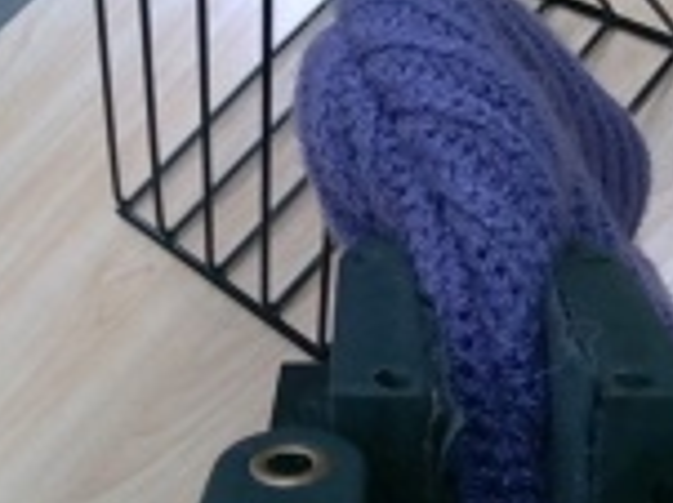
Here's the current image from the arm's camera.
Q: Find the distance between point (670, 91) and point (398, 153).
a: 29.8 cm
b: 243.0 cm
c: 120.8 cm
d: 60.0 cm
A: a
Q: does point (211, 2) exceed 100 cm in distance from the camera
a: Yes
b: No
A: b
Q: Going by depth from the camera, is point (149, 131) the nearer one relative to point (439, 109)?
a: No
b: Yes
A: a
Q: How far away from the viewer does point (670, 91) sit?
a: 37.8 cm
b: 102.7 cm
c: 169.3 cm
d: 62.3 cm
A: a
